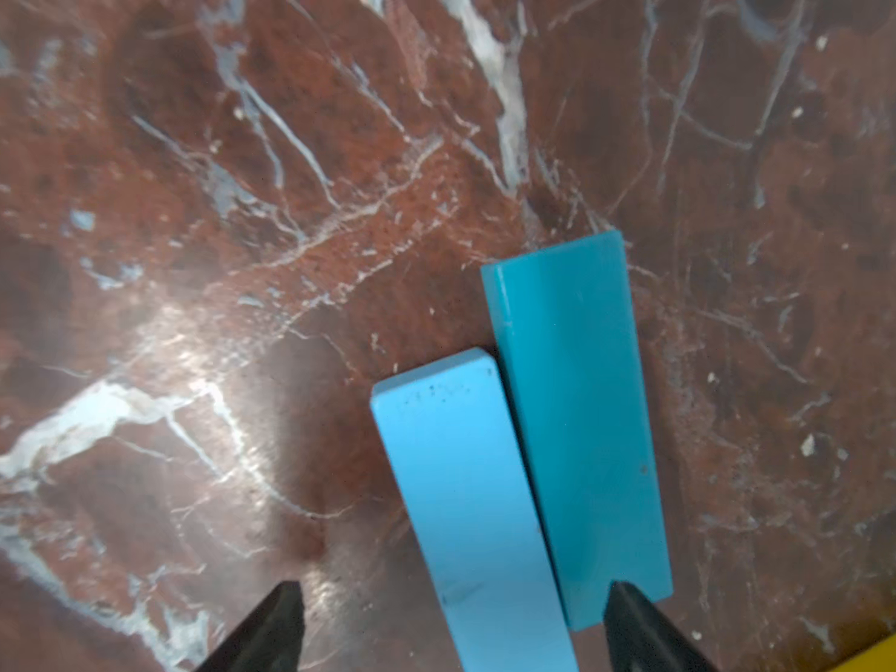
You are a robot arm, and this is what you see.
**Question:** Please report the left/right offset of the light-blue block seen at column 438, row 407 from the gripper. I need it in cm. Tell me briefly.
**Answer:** Just about 0.4 centimetres left.

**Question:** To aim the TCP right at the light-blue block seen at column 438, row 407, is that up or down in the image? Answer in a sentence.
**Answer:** Camera frame says up.

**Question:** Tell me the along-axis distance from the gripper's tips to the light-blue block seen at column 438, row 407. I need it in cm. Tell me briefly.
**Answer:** 1.4 centimetres along the approach axis.

